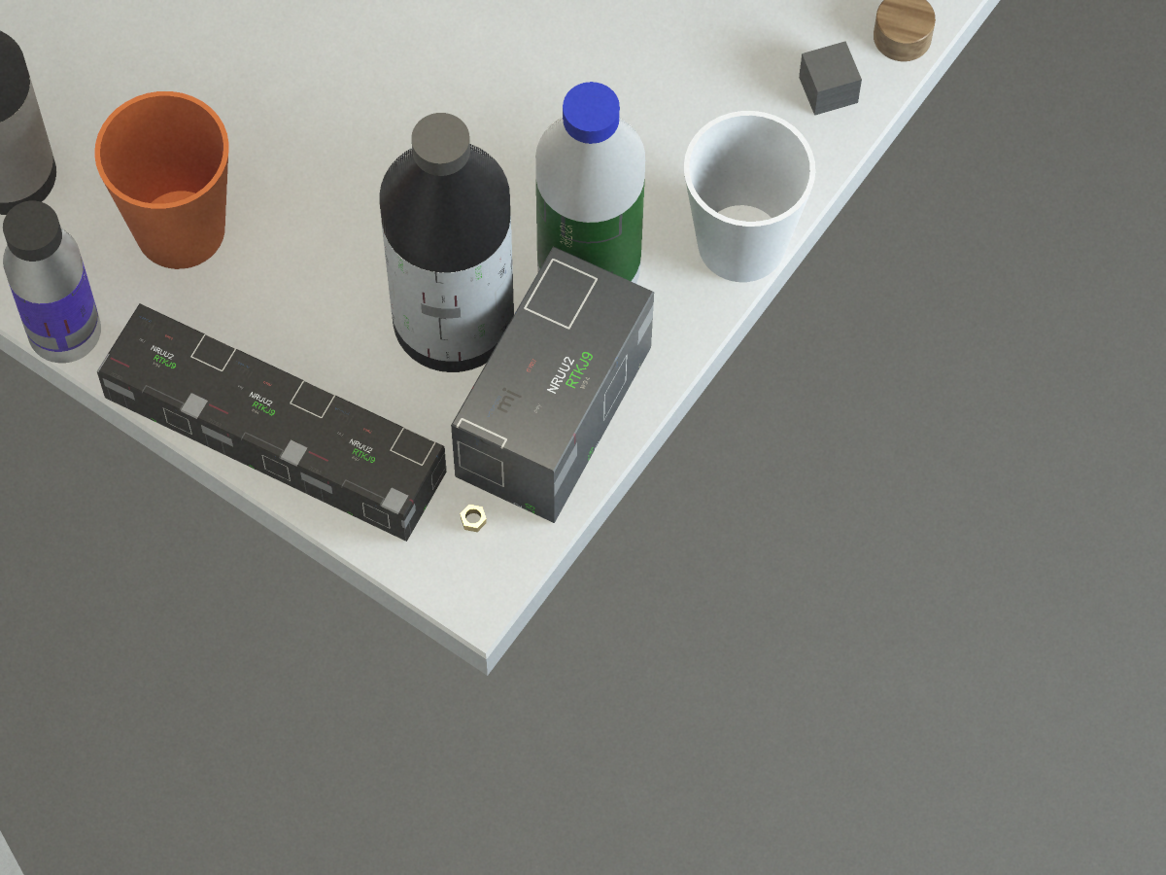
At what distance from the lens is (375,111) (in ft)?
6.282

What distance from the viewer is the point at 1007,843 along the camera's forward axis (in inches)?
98.99

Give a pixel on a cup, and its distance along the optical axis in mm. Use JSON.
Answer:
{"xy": [167, 168], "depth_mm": 1868}

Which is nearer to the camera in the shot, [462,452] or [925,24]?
[462,452]

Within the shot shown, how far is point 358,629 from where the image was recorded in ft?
8.477

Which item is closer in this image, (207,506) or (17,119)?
(17,119)

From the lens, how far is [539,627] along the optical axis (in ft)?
8.481

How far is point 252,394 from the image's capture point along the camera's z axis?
1.799 m

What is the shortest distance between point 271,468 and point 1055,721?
950mm

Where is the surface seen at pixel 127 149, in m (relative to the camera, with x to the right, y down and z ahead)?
(-0.257, -0.163, 1.833)

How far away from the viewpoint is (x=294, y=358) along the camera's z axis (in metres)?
1.849

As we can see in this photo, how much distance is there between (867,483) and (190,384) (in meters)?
0.951

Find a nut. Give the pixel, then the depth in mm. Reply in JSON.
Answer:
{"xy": [473, 510], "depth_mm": 1807}

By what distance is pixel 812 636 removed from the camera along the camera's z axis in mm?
2583

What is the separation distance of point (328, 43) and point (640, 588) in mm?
780

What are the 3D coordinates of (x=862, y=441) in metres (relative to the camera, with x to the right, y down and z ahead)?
(0.228, 0.004, 2.652)

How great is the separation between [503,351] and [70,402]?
3.178 feet

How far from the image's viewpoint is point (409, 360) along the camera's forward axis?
1849 millimetres
